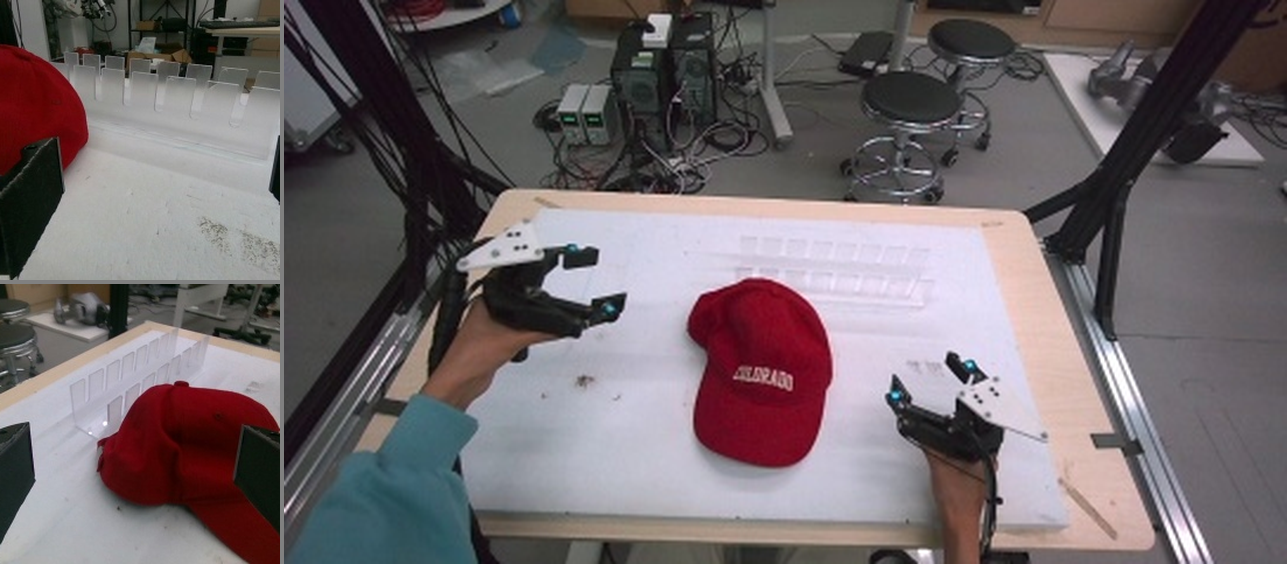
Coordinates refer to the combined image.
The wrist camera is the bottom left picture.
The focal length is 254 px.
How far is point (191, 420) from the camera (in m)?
0.24
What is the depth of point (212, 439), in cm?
24.2
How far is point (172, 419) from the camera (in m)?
0.24
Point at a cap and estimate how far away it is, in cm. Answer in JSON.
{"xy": [187, 441], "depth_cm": 24.5}
